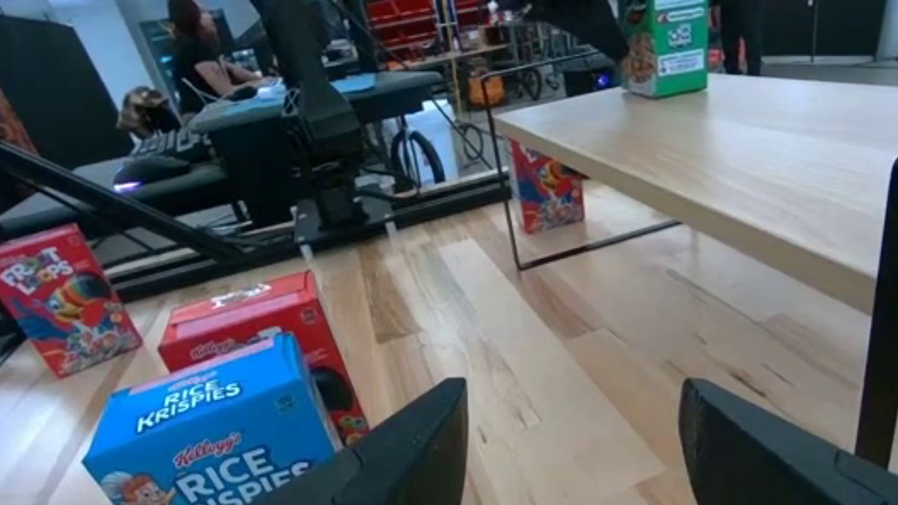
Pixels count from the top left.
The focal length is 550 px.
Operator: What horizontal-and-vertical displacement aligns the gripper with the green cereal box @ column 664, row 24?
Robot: right 9 cm, then up 11 cm
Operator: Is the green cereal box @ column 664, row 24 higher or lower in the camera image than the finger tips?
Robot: higher
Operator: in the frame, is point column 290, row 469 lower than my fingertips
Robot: yes
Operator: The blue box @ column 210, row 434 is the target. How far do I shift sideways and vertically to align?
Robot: left 13 cm, then down 6 cm
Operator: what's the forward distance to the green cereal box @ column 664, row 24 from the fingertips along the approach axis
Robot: about 36 cm
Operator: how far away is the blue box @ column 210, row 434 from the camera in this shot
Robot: about 20 cm
